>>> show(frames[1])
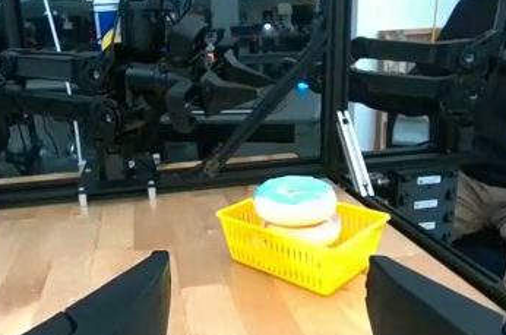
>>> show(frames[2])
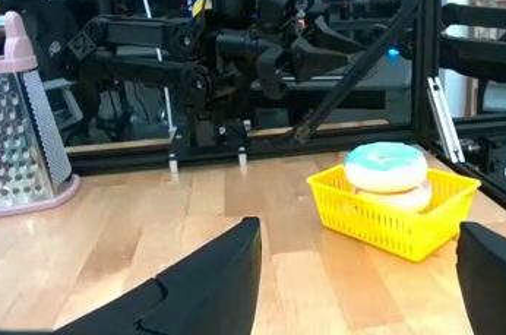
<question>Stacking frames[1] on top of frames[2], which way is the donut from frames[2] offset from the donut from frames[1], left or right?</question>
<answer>right</answer>
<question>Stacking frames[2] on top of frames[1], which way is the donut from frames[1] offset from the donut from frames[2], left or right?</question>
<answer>left</answer>
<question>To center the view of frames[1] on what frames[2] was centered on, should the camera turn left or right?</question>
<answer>left</answer>
